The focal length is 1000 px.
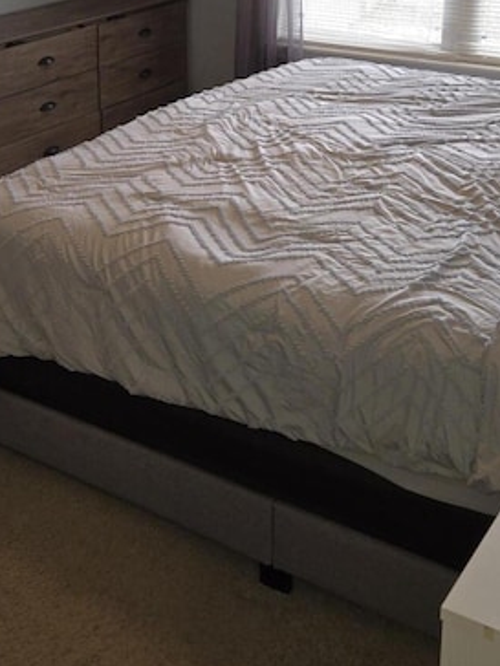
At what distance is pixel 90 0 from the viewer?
4.83 m

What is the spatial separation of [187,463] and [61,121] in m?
2.58

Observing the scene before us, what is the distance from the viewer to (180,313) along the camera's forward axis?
214cm

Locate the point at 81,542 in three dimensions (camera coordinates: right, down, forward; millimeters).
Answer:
(-400, 485, 2415)

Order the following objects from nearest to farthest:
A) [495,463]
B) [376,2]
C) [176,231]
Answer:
[495,463], [176,231], [376,2]

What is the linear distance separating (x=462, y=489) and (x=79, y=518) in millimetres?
1003

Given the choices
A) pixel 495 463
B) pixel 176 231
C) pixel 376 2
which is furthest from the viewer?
pixel 376 2

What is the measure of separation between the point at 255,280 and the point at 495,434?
575 mm

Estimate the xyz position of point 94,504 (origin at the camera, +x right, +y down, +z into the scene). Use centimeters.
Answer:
(-39, 42, 254)

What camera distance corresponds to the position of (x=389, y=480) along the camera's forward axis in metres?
2.00

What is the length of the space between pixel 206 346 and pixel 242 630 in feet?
1.95

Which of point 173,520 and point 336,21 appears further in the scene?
point 336,21

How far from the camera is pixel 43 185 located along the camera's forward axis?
2546 millimetres

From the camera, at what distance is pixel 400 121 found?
311 cm

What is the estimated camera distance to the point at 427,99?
3.32 m

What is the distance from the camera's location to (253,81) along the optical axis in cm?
358

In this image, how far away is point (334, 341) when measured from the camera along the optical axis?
1.98m

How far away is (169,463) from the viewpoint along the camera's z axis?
2.30m

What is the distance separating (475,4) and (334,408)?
290 cm

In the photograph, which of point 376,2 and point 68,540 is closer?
point 68,540

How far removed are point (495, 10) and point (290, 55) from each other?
968 mm

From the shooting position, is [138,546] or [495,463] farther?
[138,546]

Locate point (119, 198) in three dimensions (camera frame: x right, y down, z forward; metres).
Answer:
(-0.33, -0.34, 2.45)
